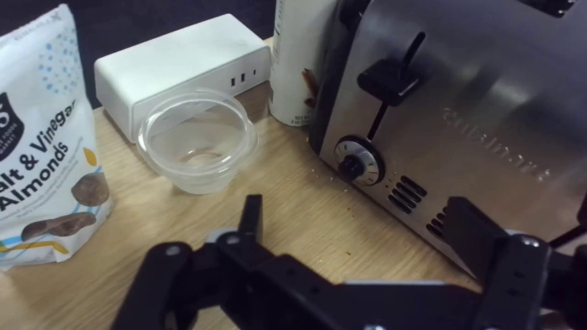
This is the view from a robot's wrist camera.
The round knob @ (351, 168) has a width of 2 centimetres.
